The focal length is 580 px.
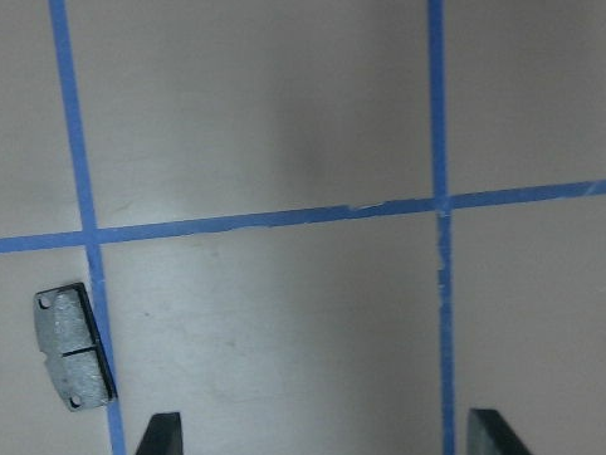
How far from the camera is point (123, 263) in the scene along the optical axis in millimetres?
426

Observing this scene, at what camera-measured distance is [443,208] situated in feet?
1.430

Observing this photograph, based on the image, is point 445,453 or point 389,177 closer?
point 389,177

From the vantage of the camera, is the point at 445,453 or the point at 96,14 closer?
the point at 96,14

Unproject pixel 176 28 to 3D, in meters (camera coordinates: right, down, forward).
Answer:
(-0.089, -0.140, 0.404)

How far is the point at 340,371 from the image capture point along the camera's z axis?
1.474 feet

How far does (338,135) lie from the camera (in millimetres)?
423

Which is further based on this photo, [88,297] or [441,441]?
[441,441]

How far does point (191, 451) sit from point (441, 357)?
0.678ft

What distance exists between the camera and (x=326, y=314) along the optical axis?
1.450 ft

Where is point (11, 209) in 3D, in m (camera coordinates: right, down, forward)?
(-0.211, -0.013, 0.414)

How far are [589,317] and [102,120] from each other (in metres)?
0.394

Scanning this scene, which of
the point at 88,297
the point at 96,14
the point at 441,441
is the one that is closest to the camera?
the point at 96,14

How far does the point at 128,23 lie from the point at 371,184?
207 millimetres

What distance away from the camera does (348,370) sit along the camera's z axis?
1.475 ft

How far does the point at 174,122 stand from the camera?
0.414 metres

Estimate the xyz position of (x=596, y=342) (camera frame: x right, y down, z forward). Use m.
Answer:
(0.227, 0.089, 0.460)

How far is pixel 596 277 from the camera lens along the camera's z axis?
0.452 meters

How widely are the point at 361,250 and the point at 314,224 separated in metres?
0.040

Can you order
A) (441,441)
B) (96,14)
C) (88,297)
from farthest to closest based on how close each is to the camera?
(441,441) → (88,297) → (96,14)

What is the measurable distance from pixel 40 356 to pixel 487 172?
359 millimetres

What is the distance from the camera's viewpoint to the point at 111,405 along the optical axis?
44.0 centimetres

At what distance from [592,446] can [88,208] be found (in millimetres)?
434
